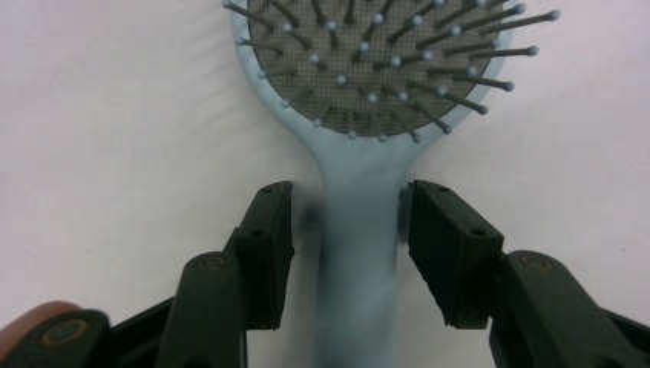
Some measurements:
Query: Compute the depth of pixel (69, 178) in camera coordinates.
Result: roughly 121 millimeters
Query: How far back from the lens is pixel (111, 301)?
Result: roughly 128 millimeters
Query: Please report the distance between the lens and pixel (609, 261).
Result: roughly 124 millimeters
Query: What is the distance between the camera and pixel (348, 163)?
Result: roughly 86 millimeters
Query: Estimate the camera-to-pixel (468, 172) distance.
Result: roughly 120 millimeters
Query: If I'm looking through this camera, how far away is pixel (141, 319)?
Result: roughly 65 millimeters
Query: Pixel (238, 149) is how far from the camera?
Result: roughly 119 millimeters
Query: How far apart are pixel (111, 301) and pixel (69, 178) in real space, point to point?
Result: roughly 49 millimeters
